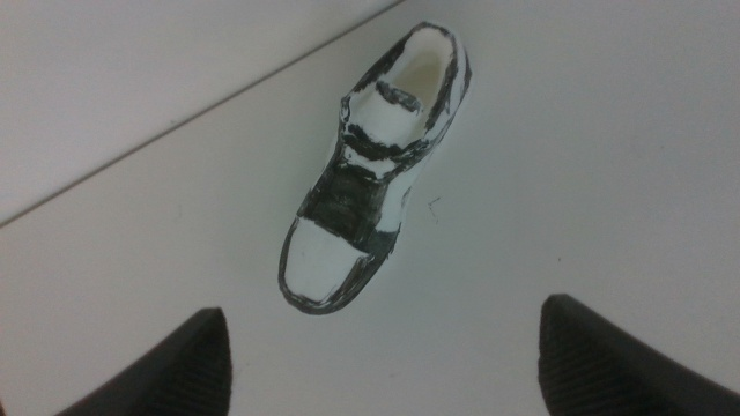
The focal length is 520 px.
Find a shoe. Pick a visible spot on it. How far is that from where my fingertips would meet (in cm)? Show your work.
Where the fingertips would meet: pixel (392, 336), depth ≈ 11.9 cm
Shoe: pixel (401, 102), depth ≈ 24.7 cm
Ahead = object depth - fingertip depth = 24.7 - 11.9 = 12.8 cm
Right of the fingertips ≈ 0.9 cm
Down from the fingertips ≈ -8.0 cm
Straight-line distance = √(ahead² + right² + down²) = √(12.8² + 0.9² + (-8.0)²) = 15.1 cm
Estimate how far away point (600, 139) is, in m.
0.29
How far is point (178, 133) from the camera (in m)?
0.34
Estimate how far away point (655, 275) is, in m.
0.28
